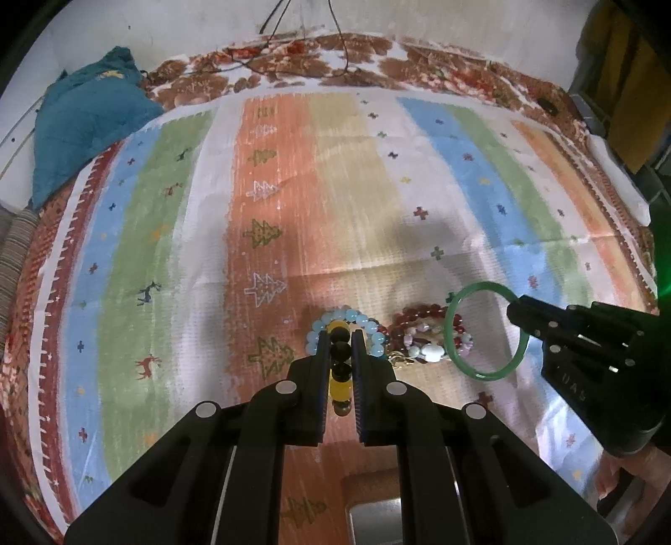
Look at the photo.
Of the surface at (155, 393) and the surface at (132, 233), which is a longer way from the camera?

surface at (132, 233)

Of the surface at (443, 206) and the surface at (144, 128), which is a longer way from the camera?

surface at (144, 128)

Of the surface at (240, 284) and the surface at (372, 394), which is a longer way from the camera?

surface at (240, 284)

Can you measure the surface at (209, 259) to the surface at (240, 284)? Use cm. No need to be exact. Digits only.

5

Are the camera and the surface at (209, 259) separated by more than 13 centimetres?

yes

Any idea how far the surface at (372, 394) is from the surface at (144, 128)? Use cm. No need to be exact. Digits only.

64

